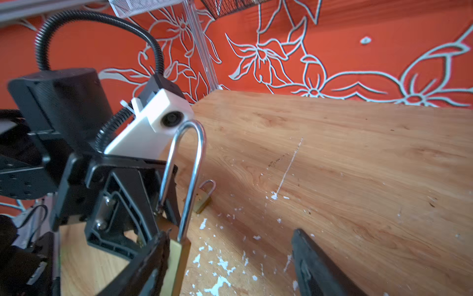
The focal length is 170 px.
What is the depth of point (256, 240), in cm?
26.2
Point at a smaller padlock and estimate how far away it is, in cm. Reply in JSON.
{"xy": [202, 196], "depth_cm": 33.8}
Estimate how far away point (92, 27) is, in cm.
52.4
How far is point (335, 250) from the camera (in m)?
0.224
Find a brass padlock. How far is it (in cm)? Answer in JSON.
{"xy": [179, 246], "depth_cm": 11.4}
